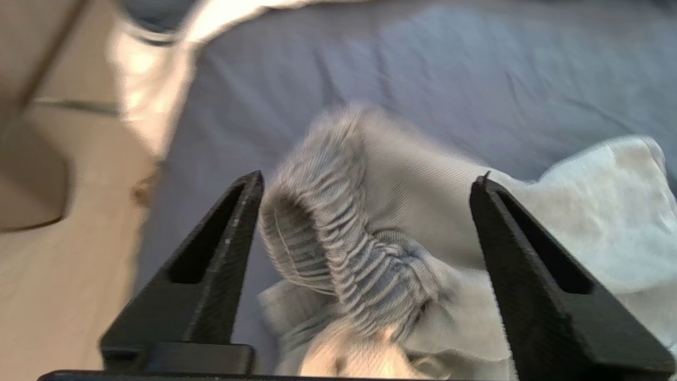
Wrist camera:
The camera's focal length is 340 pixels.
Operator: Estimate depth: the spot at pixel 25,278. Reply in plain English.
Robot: 35.7 inches.
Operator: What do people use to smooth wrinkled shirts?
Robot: An iron or a steamer
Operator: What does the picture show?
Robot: A black two-fingered gripper is positioned over crumpled grey and pale clothing on a dark fabric surface.
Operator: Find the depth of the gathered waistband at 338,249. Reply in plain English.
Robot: Somewhere near 7.7 inches.
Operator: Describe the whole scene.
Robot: Two black gripper fingers reach in from the bottom of the view, with a crumpled grey garment that has a gathered, elastic-looking band between them. The garment lies on a dark blue-grey fabric surface, with paler cloth beside it. At the left, a light-coloured floor and some blurry objects can be seen.
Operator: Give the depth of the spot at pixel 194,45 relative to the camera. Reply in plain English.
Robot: Around 15.9 inches.
